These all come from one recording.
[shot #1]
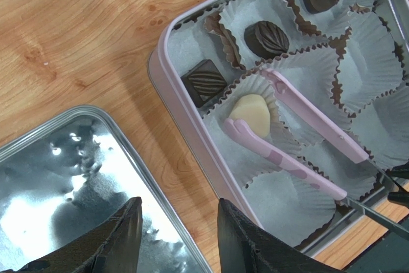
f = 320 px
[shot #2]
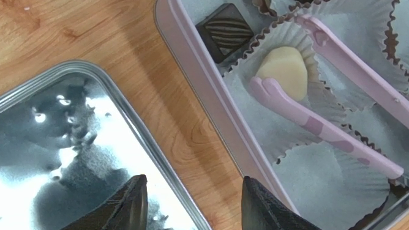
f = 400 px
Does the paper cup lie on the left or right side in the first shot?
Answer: Right.
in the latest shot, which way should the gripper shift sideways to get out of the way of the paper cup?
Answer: Left.
